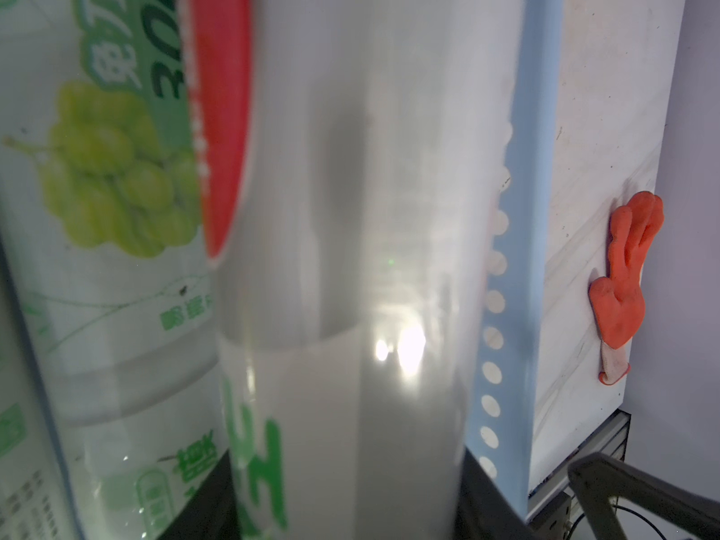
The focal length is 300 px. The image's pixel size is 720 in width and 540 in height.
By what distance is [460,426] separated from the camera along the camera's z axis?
92mm

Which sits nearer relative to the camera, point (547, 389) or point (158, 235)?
point (158, 235)

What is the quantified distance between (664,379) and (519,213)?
21.88 inches

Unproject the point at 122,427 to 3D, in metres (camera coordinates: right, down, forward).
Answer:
(-0.063, 0.039, 0.079)

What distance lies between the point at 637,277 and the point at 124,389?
0.517 m

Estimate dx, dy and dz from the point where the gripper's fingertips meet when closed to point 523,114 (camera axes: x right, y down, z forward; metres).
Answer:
(0.059, -0.100, 0.010)

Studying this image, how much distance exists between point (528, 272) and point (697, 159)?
1.648 feet

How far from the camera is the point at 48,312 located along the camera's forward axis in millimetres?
70

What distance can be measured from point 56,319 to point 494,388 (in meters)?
0.150

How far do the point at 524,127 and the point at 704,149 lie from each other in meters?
0.502

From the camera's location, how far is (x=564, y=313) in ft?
1.061

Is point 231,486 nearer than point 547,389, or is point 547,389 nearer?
point 231,486

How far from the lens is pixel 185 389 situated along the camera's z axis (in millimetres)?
86

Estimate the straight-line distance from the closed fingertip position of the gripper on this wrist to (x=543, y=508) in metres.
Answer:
0.413

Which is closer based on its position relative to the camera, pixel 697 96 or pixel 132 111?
pixel 132 111

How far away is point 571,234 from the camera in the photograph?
0.999 ft

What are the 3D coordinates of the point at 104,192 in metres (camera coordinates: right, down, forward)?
(-0.060, -0.017, 0.069)

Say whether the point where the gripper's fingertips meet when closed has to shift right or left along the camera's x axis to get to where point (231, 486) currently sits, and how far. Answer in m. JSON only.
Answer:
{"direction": "left", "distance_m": 0.025}

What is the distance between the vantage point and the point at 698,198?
0.413m

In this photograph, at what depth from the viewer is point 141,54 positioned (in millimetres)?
68

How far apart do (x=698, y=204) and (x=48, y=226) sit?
630 mm

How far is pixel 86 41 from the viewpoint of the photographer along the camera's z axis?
2.47 inches

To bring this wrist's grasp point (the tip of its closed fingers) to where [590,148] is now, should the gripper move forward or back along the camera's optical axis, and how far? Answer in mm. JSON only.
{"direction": "forward", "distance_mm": 204}

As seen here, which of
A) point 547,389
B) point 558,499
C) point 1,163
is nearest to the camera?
point 1,163

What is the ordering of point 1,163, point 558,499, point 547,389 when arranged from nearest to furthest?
point 1,163
point 547,389
point 558,499

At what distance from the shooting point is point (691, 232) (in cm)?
42.3

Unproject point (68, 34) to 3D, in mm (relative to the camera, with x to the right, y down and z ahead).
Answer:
(-61, -46, 61)
